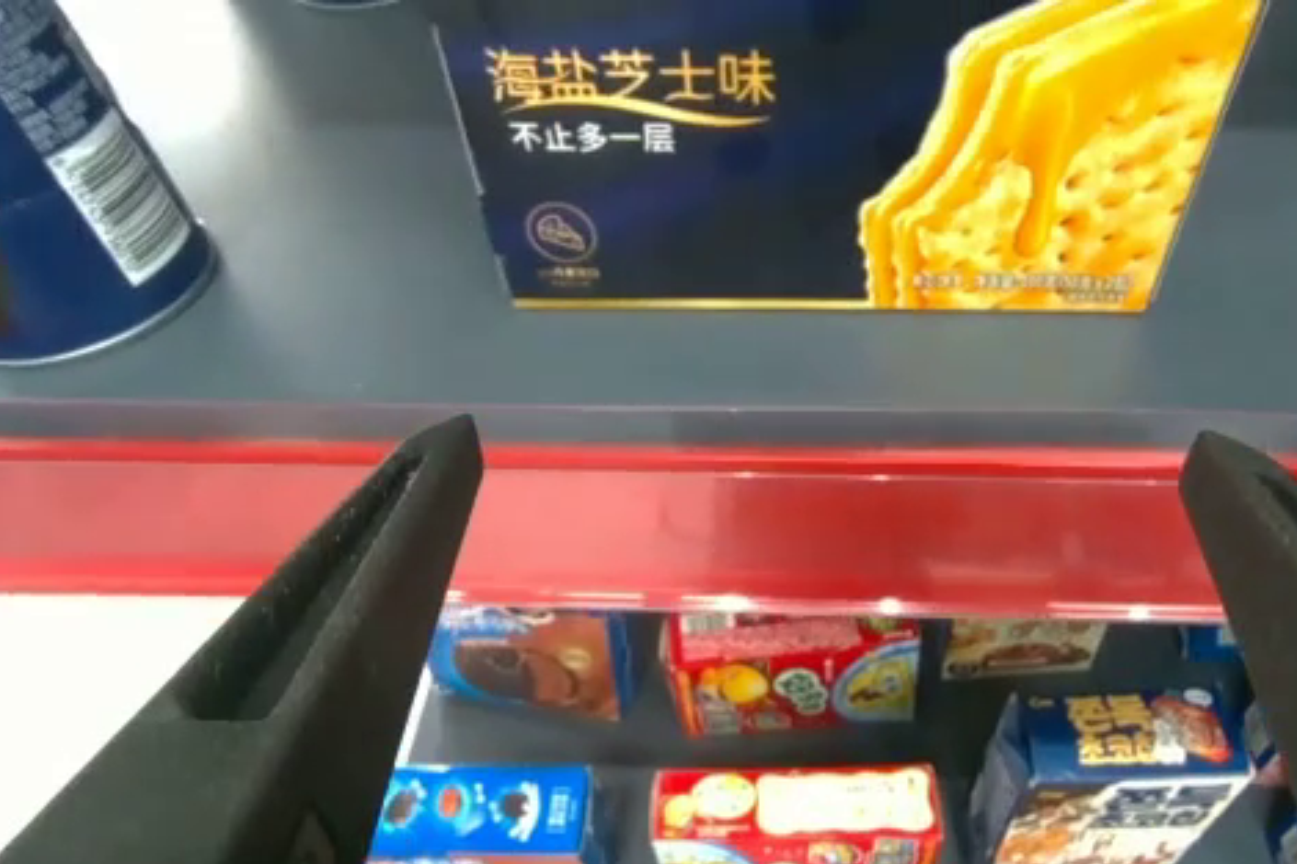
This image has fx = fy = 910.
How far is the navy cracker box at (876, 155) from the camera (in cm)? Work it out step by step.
Physical size ≈ 15.0 cm
Edges: (470, 155), (1204, 155)
Size in the image = 1204 - 470 = 734 px
Distance = focal length · physical size / size in the image = 910 · 15.0 / 734 = 18.6 cm
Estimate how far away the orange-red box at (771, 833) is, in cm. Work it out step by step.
Physical size ≈ 14.1 cm
Edges: (652, 836), (942, 831)
Size in the image = √((942 - 652)² + (836 - 831)²) = 290 px
Distance = focal length · physical size / size in the image = 910 · 14.1 / 290 = 44.2 cm
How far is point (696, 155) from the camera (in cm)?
18.4
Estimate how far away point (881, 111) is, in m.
0.175
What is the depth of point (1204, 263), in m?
0.224
